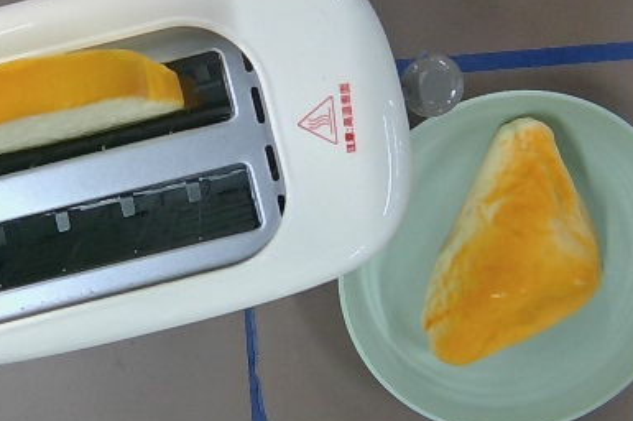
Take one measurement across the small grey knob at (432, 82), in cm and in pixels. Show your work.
Physical size ≈ 2.4 cm
Edges: (426, 55), (440, 116)
Size in pixels = √((440 − 426)² + (116 − 55)²) = 63 px
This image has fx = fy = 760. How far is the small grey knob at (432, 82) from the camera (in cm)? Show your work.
Distance from the camera = focal length × physical size / size in pixels = 760 × 2.4 / 63 = 29.0 cm
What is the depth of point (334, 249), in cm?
28.3
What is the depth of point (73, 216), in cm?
35.6
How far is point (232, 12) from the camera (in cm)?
26.4
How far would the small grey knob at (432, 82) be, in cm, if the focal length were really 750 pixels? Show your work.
Distance from the camera = focal length × physical size / size in pixels = 750 × 2.4 / 63 = 28.6 cm
